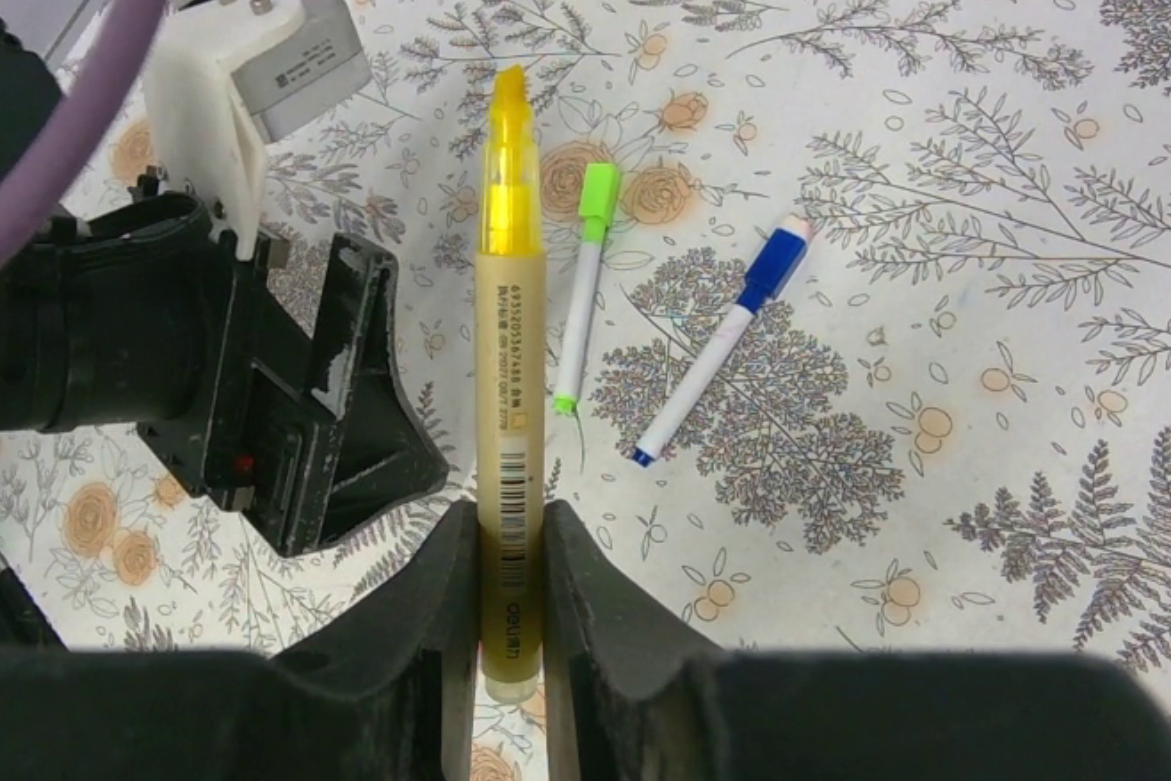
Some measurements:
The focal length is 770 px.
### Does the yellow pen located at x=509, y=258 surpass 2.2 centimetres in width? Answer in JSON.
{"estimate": false}

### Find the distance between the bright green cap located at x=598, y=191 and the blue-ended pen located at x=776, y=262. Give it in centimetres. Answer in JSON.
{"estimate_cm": 8.0}

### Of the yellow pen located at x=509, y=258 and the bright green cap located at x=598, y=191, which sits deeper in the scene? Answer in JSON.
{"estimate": "bright green cap"}

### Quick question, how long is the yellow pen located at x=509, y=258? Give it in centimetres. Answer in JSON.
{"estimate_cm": 10.4}

